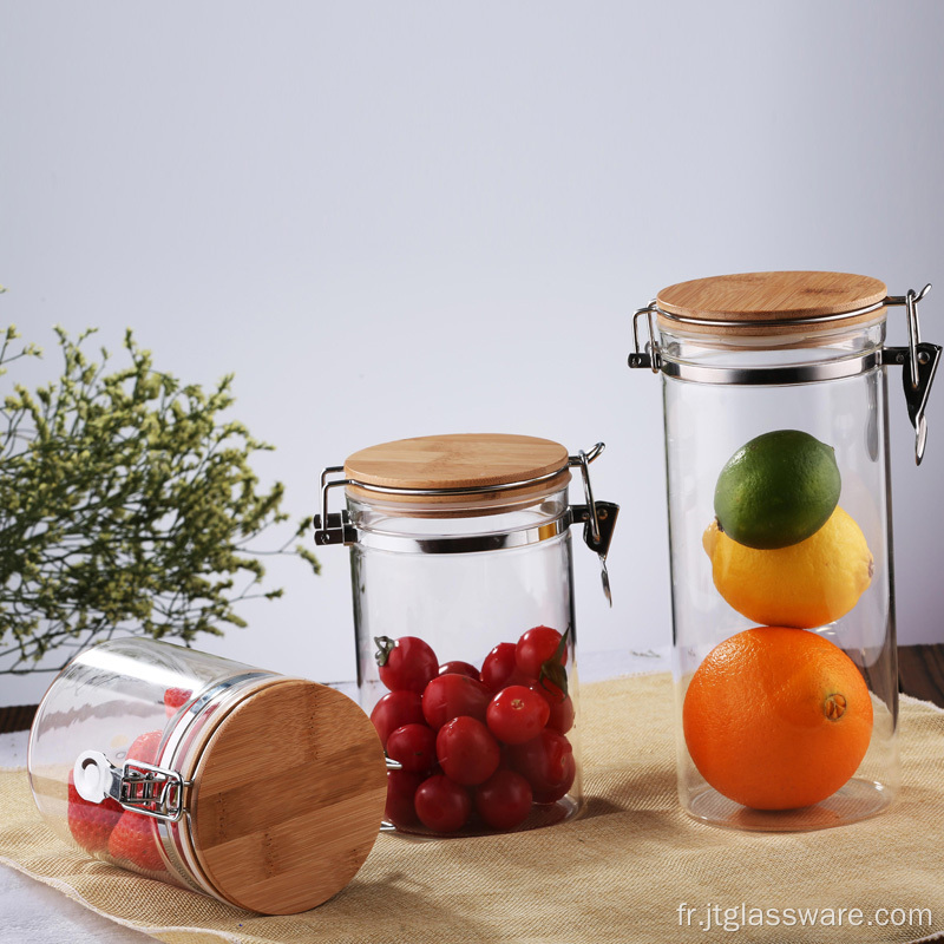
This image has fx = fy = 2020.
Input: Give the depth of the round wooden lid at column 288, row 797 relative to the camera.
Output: 78.6 cm.
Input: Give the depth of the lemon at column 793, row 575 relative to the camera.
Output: 85.6 cm.
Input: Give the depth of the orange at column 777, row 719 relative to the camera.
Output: 84.8 cm.
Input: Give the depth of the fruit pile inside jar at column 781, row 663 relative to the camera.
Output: 85.2 cm.
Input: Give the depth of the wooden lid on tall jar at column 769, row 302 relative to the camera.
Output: 84.9 cm.
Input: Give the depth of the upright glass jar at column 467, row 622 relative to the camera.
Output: 88.3 cm.
